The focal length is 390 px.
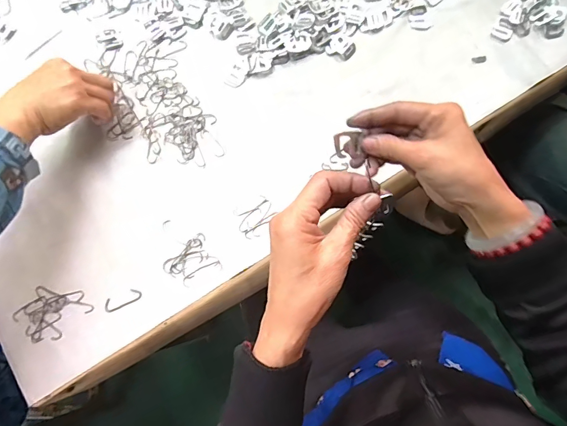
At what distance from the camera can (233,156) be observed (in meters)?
0.497

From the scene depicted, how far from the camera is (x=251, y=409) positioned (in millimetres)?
289

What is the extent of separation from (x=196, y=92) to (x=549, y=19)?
0.486 meters

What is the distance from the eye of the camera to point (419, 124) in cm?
31.5

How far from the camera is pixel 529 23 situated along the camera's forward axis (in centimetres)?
51.5

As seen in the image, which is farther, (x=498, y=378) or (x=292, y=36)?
(x=292, y=36)

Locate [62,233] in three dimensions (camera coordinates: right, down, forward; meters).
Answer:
(-0.265, 0.025, 0.477)

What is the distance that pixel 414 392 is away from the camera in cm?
37.5

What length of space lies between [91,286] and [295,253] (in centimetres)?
31.0

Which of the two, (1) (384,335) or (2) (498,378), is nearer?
(2) (498,378)

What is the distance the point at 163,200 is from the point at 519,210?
379 millimetres

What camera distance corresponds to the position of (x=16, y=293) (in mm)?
459

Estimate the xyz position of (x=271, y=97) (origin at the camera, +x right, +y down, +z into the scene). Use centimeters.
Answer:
(-1.6, -15.2, 51.6)

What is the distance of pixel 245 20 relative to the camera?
536 millimetres

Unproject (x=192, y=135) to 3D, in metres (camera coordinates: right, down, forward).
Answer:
(-0.115, -0.098, 0.498)

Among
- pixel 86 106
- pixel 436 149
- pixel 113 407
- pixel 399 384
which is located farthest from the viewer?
pixel 113 407

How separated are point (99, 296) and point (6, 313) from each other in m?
0.106

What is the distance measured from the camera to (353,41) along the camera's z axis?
52.0cm

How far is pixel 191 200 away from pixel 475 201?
320 millimetres

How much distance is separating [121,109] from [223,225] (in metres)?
0.208

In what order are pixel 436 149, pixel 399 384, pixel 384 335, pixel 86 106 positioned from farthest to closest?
pixel 384 335 → pixel 86 106 → pixel 399 384 → pixel 436 149

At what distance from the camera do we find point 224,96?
51.4 centimetres

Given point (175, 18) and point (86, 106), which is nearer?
point (86, 106)
